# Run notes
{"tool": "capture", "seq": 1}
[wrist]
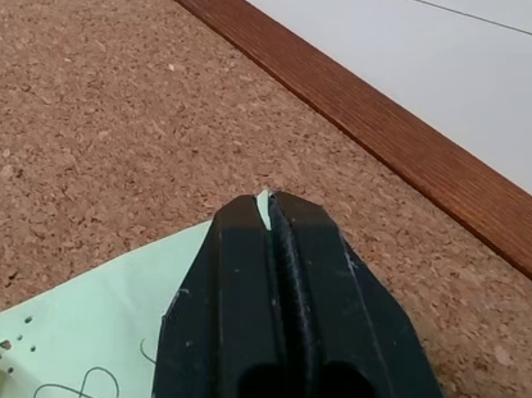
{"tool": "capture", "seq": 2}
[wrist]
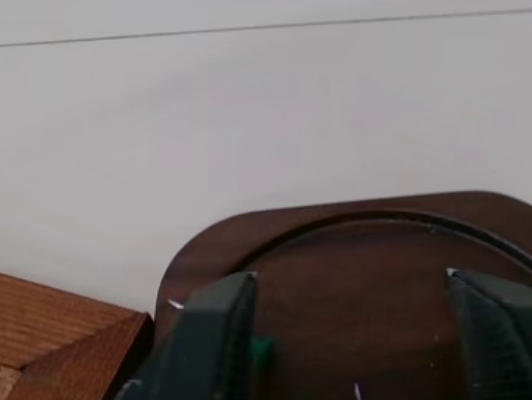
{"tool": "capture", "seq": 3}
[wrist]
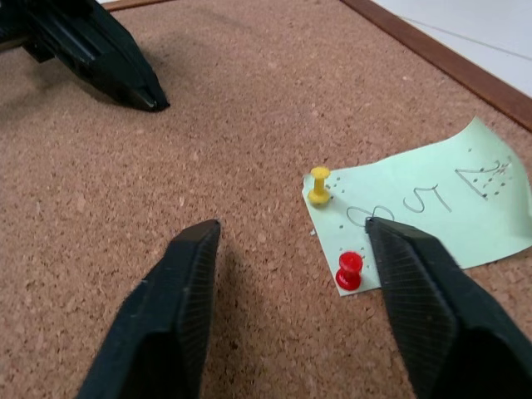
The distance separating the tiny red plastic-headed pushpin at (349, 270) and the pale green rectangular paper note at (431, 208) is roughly 1.8 inches.
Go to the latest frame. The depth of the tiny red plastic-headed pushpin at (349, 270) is 3.6 inches.
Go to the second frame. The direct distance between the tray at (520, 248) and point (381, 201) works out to 1.3 inches.
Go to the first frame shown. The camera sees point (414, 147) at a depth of 5.2 inches.
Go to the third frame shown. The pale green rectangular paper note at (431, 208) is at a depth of 4.6 inches.
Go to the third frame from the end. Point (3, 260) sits 4.3 inches from the camera.
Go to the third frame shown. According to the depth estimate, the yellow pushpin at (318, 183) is 4.4 inches from the camera.
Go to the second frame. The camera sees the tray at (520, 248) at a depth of 5.0 inches.
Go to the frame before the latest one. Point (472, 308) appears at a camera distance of 3.8 inches.
